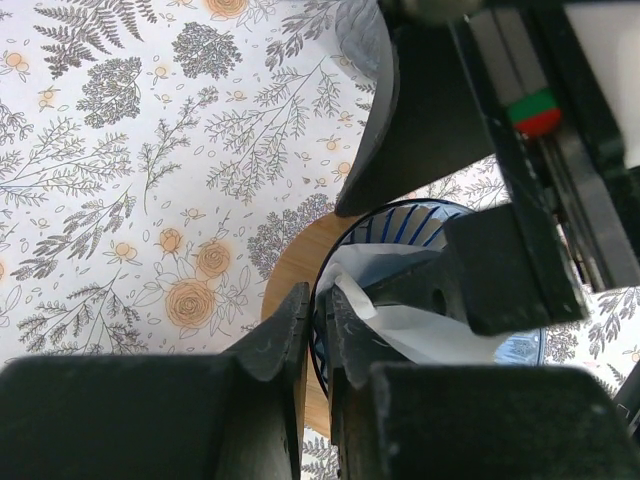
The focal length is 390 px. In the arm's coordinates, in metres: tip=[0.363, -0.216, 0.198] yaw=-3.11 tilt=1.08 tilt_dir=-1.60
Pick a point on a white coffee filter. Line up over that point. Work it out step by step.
White coffee filter: pixel (420, 324)
Going straight down, the gripper lands at: (316, 294)
Error right in the image ≈ 0.037 m
Error up in the image ≈ -0.011 m
Image right, in the arm's axes = (cos(yaw), sin(yaw)) = (cos(-3.11), sin(-3.11)) = (-1.000, -0.032)
Image up, in the arm's axes = (-sin(yaw), cos(yaw)) = (0.032, -1.000)
Move = error right × image right + error up × image up = 0.037 × (-1.000, -0.032) + (-0.011) × (0.032, -1.000) = (-0.037, 0.010) m
Target = tip + move = (0.363, -0.216) + (-0.037, 0.010) = (0.326, -0.206) m
Distance to move = √((-0.037)² + 0.010²) = 0.038 m
Lined up to begin with (within 0.02 m)? 0.038 ≥ 0.02, so no
